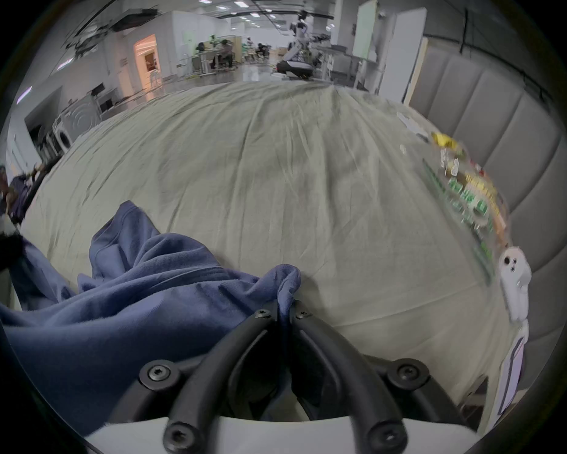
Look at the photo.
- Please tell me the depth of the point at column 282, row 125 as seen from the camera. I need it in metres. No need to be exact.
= 0.26
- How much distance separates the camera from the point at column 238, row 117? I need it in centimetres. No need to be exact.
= 28
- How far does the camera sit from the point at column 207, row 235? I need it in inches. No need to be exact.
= 6
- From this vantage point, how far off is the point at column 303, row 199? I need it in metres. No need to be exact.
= 0.17
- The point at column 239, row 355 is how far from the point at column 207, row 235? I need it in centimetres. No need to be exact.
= 11
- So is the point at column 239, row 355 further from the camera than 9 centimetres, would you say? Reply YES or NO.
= NO
